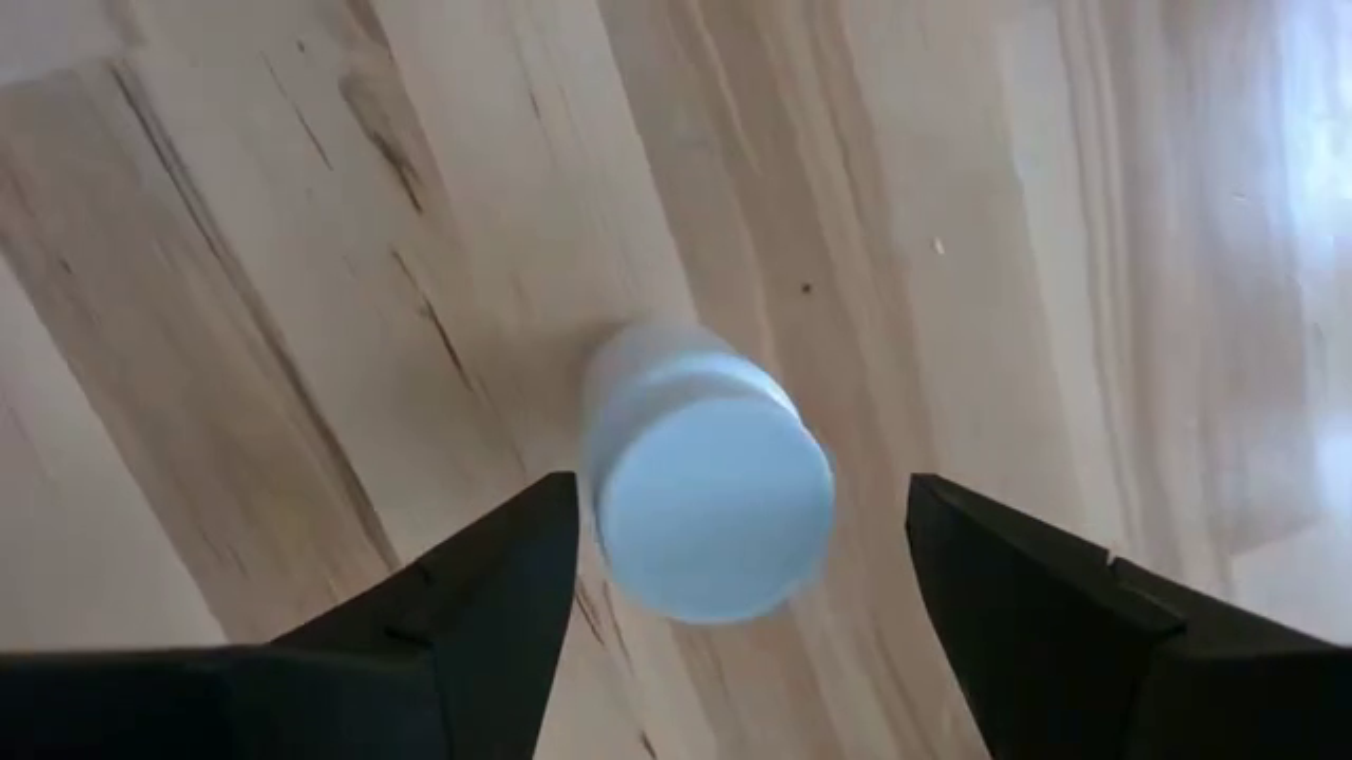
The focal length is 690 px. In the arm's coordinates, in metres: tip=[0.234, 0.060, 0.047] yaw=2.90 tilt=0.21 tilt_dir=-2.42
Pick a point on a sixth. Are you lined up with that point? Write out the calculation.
Sixth: pixel (702, 490)
Spot straight below the gripper: (753, 497)
Offset right in the picture: about -0.009 m
Offset up in the picture: about 0.005 m
Picture right, in the arm's axes = (cos(yaw), sin(yaw)) = (cos(2.90), sin(2.90)) = (-0.971, 0.239)
Picture up, in the arm's axes = (-sin(yaw), cos(yaw)) = (-0.239, -0.971)
Move = offset right * picture right + offset up * picture up = -0.009 * (-0.971, 0.239) + 0.005 * (-0.239, -0.971) = (0.008, -0.007) m
New position = tip + move = (0.234, 0.060) + (0.008, -0.007) = (0.242, 0.053) m
Length of the move = sqrt(0.008^2 + (-0.007)^2) = 0.011 m
Lined up (within 0.02 m)? 0.011 < 0.02, so yes
